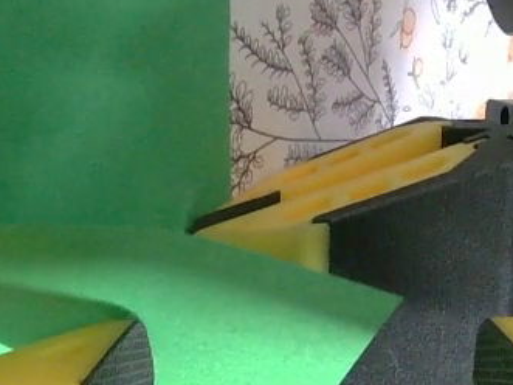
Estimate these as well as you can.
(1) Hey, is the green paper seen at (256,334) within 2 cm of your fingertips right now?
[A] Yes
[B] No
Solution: A
